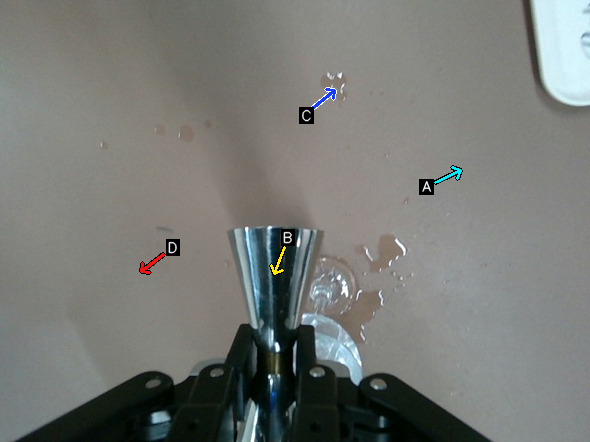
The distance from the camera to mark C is 0.329 m.
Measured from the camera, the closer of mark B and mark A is mark B.
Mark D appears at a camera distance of 0.413 m.
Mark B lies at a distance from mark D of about 0.325 m.
